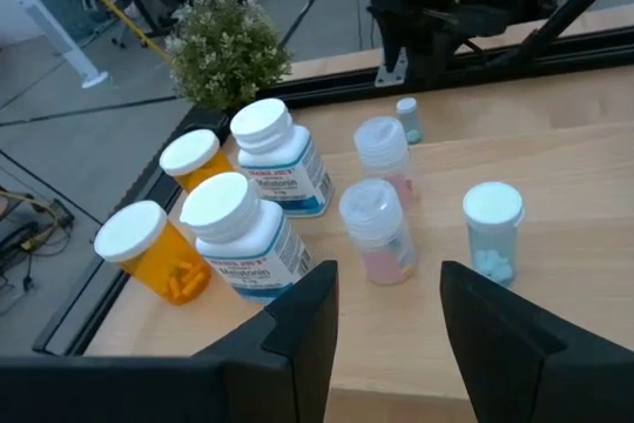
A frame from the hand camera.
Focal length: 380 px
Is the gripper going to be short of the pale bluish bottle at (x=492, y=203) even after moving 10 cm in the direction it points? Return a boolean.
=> false
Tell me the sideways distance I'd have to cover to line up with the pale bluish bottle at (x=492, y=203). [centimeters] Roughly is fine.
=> 5 cm to the right
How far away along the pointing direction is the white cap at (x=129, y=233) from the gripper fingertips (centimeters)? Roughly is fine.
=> about 11 cm
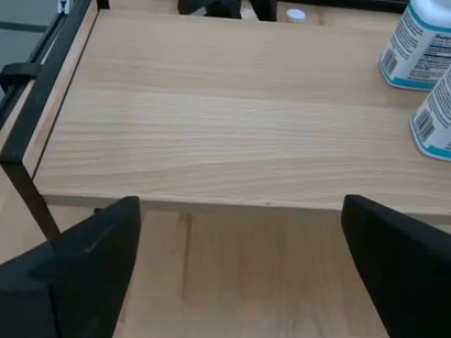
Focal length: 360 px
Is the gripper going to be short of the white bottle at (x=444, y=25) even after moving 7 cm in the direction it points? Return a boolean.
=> true
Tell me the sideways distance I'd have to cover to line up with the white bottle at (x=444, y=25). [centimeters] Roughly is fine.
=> 15 cm to the right
